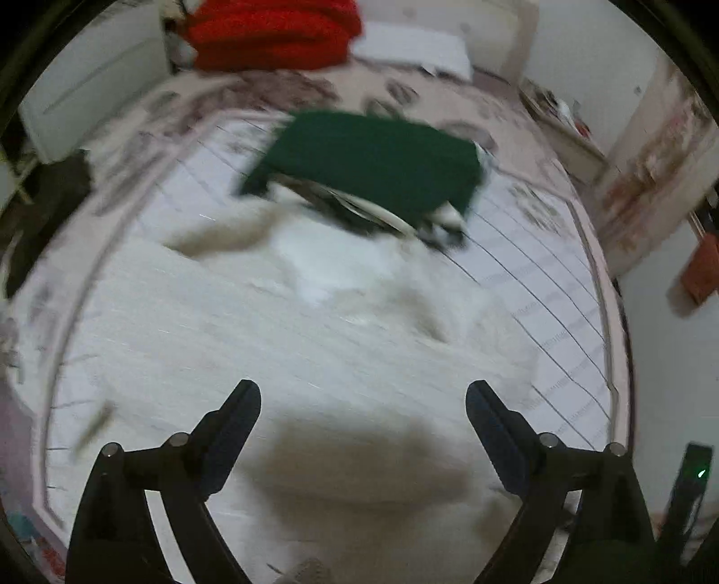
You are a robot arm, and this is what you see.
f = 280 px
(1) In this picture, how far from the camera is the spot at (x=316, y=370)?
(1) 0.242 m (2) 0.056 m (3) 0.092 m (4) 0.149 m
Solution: (1)
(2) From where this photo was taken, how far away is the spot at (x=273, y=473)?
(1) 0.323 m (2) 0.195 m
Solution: (2)
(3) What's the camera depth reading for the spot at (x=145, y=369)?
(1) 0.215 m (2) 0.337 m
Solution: (1)
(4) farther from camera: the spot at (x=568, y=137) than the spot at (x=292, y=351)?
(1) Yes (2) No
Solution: (1)
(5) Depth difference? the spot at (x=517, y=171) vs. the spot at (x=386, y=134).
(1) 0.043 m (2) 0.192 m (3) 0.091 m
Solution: (3)
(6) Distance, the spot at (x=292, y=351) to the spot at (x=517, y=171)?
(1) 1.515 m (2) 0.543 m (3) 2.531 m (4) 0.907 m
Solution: (2)
